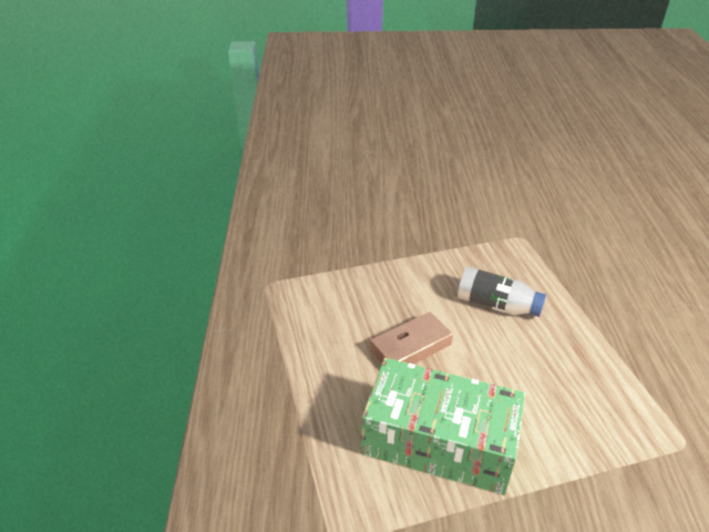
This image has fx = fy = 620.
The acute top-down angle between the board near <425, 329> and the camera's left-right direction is 33 degrees.
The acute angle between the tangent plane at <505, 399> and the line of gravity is 90 degrees.
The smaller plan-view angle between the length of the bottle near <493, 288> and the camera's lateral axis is 25 degrees.
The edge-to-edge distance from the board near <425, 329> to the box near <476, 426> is 0.03 m.
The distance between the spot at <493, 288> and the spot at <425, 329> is 0.10 m.
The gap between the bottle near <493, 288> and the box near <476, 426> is 0.16 m.
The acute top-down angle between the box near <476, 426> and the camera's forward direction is 72 degrees.
